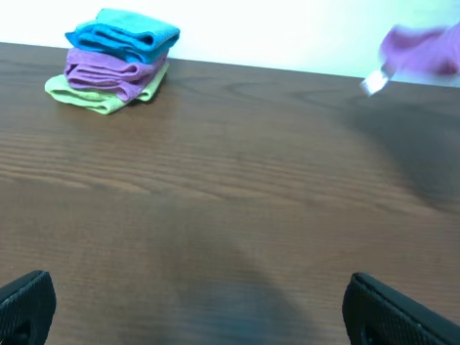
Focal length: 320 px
Query: To get the lime-green cloth seen at column 102, row 102 to the horizontal middle of the wrist-camera image, which way does it need to be moved sideways? Return JSON.
Result: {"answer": "right"}
Query: If the purple cloth seen at column 95, row 71 marks the destination, how far should the lime-green cloth seen at column 102, row 102 travel left/right, up/down and forward/back as the camera sees it? Use centimeters. Round it. Count right and up and forward as positive. Return JSON.
Result: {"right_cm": -1, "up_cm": 4, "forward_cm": -1}
